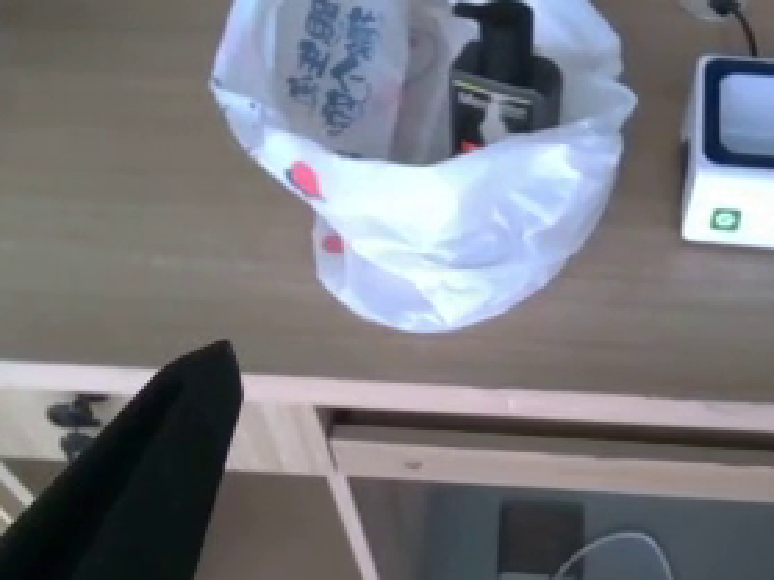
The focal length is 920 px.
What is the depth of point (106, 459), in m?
0.104
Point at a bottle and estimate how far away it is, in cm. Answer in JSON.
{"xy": [500, 79], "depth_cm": 52.8}
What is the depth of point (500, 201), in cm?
50.2
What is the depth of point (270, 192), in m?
0.620
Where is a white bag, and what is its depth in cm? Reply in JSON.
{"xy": [445, 234], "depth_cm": 50.2}
